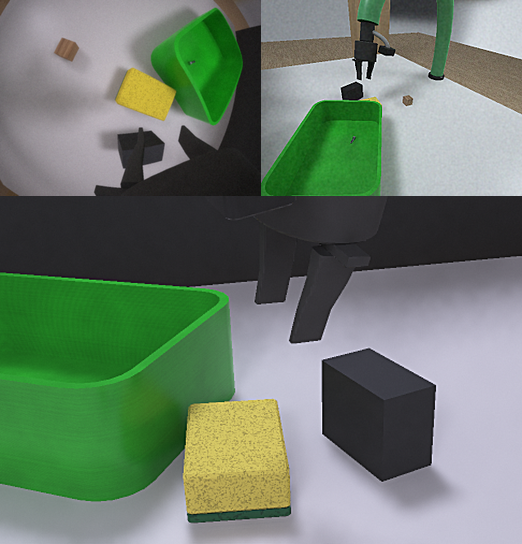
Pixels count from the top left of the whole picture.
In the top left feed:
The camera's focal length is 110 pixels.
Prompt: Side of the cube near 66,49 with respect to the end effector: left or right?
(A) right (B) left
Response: B

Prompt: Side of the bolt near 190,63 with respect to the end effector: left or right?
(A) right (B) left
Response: A

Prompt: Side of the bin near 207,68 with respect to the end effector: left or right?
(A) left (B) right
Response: B

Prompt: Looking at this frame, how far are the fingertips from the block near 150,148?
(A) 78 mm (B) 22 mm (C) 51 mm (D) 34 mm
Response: A

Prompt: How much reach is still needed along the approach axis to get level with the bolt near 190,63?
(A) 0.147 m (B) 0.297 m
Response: A

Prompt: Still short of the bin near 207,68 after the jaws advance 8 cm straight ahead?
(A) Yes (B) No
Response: A

